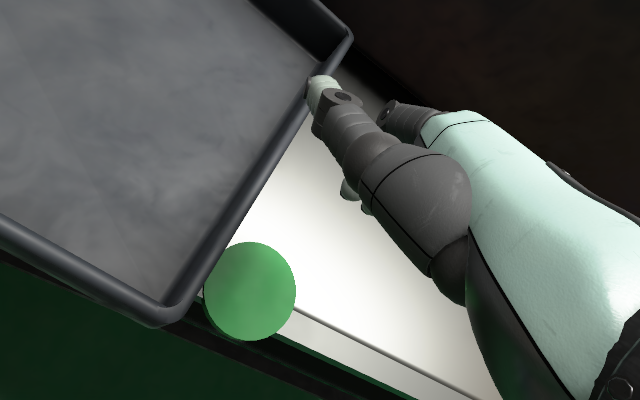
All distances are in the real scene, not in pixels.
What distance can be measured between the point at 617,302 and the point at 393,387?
28.4 centimetres

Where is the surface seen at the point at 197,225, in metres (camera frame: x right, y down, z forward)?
(-0.087, 0.018, 0.269)

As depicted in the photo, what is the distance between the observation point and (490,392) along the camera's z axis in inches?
14.61

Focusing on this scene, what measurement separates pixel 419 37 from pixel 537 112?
0.159 m

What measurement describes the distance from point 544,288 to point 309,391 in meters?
0.980

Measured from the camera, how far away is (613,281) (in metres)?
0.065

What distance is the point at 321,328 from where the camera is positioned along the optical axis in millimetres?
296

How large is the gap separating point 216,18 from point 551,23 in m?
0.304

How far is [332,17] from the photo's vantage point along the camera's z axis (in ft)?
1.153

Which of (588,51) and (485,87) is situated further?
(485,87)

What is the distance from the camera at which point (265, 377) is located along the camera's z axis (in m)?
1.108

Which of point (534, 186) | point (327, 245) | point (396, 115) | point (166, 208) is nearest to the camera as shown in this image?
point (534, 186)

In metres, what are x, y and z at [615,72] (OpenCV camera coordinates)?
(0.283, -0.122, 0.364)

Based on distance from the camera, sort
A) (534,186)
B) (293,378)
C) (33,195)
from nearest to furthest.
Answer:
(534,186) < (33,195) < (293,378)

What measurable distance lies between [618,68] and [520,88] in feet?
0.272

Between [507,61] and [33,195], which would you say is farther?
[507,61]

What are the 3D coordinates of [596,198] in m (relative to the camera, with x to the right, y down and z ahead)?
(0.061, 0.000, 0.085)

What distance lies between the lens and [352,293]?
327 mm

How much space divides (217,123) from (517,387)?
279mm

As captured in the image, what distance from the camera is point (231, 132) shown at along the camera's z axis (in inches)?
12.17

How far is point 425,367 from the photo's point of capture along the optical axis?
1.118 feet

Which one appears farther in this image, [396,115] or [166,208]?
[166,208]

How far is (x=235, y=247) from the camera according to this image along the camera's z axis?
277 millimetres
